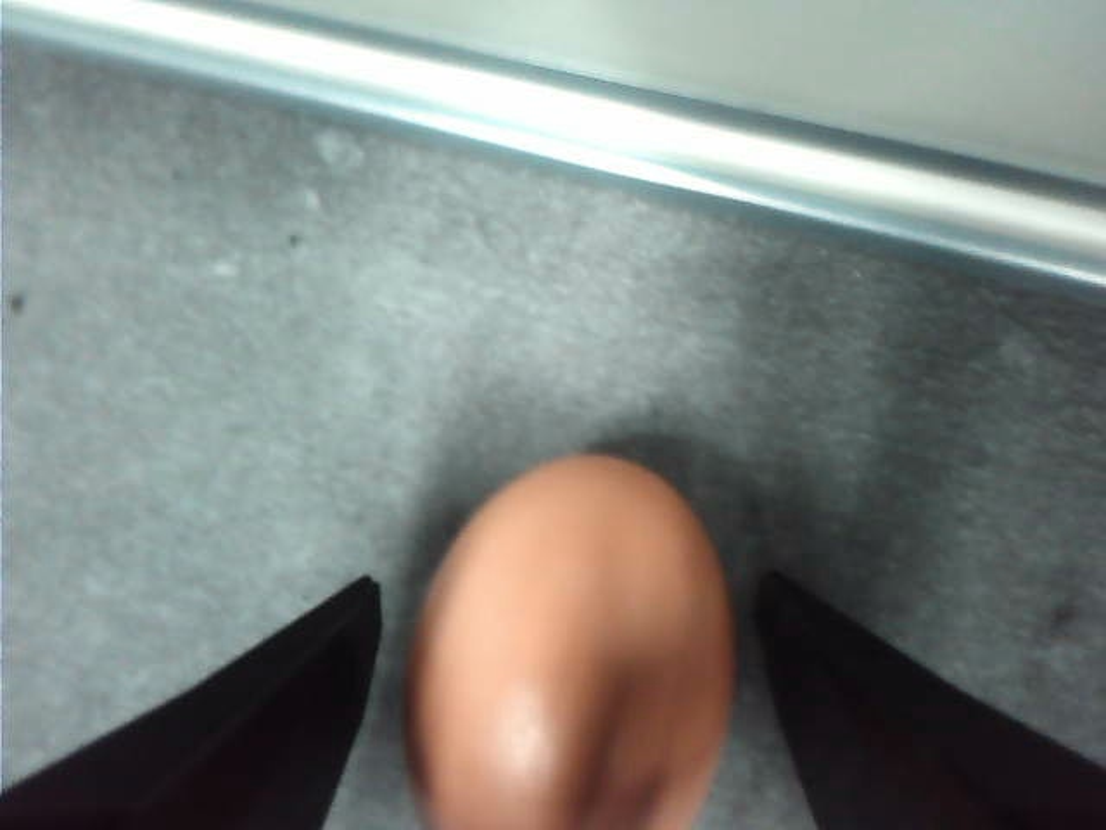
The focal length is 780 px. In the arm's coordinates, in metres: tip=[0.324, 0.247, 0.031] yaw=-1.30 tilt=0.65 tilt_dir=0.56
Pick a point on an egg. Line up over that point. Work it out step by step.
Egg: at (571, 670)
Where the gripper would land: (572, 600)
Offset right in the picture ≈ 0.006 m
Offset up in the picture ≈ -0.008 m
Picture right, in the arm's axes = (cos(yaw), sin(yaw)) = (cos(-1.30), sin(-1.30)) = (0.267, -0.964)
Picture up, in the arm's axes = (-sin(yaw), cos(yaw)) = (0.964, 0.267)
Move = offset right × picture right + offset up × picture up = 0.006 × (0.267, -0.964) + (-0.008) × (0.964, 0.267) = (-0.006, -0.008) m
Goal = tip + move = (0.324, 0.247) + (-0.006, -0.008) = (0.318, 0.239) m
Length of the move = √((-0.006)² + (-0.008)²) = 0.010 m
Lined up before moving (within 0.02 m)? 0.010 < 0.02, so yes
